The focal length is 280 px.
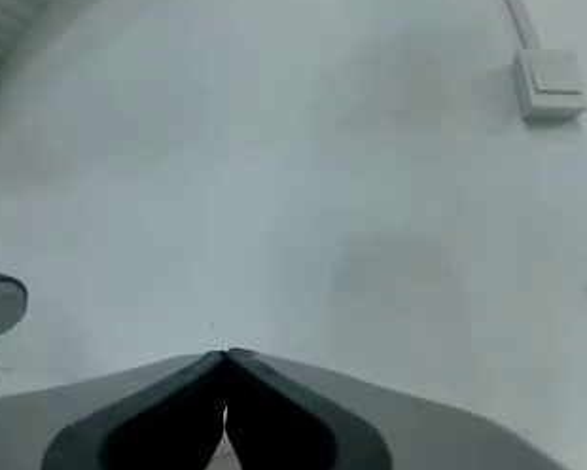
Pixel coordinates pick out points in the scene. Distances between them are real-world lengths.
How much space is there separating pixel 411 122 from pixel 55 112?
979mm

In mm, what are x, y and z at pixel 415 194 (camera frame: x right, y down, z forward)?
(166, -52, 379)

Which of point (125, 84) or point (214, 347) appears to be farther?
point (125, 84)

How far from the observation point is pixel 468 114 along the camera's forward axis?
0.355 m

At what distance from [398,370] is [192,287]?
350 millimetres

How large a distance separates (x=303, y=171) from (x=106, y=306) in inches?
20.17

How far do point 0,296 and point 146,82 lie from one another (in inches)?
24.05

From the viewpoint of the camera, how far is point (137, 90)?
537 millimetres

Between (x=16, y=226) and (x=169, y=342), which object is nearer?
(x=169, y=342)

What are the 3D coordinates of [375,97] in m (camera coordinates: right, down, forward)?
(0.128, -0.198, 0.394)

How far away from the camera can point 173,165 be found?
50.0 centimetres

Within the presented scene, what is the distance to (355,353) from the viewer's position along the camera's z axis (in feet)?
1.295

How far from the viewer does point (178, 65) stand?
19.75 inches

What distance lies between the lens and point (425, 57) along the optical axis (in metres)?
0.370

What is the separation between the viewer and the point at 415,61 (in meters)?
0.375

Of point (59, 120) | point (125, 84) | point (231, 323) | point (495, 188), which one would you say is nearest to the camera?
point (495, 188)

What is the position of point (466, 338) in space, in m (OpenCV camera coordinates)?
(0.228, 0.135, 0.351)

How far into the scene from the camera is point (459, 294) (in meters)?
0.358

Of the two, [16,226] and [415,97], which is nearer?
[415,97]

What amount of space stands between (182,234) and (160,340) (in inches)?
8.44

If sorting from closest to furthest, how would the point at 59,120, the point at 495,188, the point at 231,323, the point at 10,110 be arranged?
the point at 495,188, the point at 231,323, the point at 59,120, the point at 10,110

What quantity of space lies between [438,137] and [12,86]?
1.681 meters

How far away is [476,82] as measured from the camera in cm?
35.0
